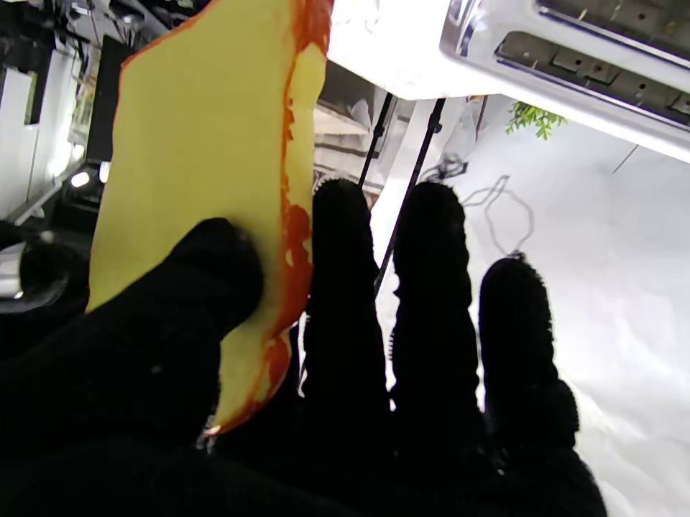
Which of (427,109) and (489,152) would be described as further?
(427,109)

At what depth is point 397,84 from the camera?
81.7 centimetres

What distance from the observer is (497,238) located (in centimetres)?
81.2

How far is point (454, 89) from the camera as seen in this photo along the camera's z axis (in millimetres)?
715

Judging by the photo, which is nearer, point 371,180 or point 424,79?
point 424,79

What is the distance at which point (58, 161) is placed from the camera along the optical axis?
206.38 inches

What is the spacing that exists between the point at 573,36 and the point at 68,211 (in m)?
6.727

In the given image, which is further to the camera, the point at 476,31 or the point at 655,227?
the point at 655,227

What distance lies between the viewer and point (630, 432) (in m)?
0.620

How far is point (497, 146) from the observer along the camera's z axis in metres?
0.826

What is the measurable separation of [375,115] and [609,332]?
100.7 centimetres

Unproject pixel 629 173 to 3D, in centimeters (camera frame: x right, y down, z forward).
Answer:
(48.2, -14.4, 65.6)

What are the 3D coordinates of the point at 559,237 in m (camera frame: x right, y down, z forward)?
(0.399, -0.039, 0.721)

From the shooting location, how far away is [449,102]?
3.093 ft

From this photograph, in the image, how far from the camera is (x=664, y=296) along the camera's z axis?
601mm

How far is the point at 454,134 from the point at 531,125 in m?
0.189

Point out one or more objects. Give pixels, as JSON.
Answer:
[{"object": "slice", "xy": [205, 165]}]

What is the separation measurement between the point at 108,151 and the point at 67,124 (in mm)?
5321
